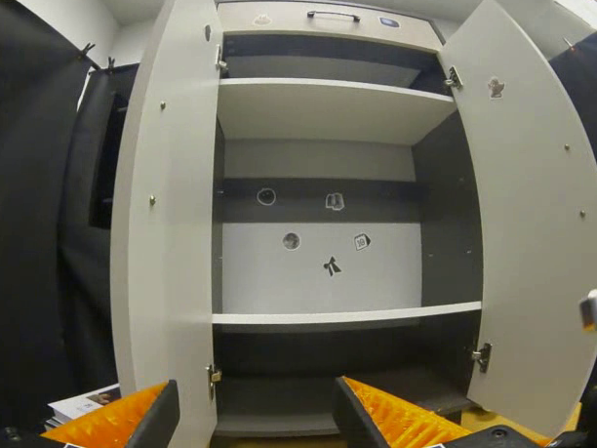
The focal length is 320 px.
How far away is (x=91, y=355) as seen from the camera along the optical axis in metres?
0.699

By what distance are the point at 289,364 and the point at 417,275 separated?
0.385m

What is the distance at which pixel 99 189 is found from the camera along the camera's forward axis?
197 millimetres

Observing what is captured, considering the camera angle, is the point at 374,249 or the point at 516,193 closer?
the point at 516,193

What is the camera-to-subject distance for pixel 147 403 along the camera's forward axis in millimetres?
105

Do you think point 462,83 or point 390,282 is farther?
point 390,282

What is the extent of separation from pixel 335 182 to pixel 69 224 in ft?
2.497

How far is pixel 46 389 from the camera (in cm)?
51.7

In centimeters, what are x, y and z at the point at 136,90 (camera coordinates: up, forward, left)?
(11.5, 18.7, 11.5)

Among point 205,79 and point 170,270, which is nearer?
point 170,270

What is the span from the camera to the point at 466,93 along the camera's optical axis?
0.454 m

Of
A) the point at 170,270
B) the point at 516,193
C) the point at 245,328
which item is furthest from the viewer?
the point at 245,328

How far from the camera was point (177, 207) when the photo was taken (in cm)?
27.2

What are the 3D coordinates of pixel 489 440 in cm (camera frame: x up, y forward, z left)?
(-7.5, 6.2, -6.5)

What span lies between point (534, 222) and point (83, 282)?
1.031 m

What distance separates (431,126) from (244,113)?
0.410 m

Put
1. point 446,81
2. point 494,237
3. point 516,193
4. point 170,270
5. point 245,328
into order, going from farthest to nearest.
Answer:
point 245,328
point 446,81
point 494,237
point 516,193
point 170,270

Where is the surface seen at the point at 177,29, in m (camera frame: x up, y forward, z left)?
(0.222, 0.234, 0.111)

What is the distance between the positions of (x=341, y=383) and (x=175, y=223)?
21.0cm

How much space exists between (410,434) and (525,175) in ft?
1.361

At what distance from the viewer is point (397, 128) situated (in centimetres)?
66.1

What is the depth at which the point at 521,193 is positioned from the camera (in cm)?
35.8

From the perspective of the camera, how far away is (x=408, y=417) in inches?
3.73
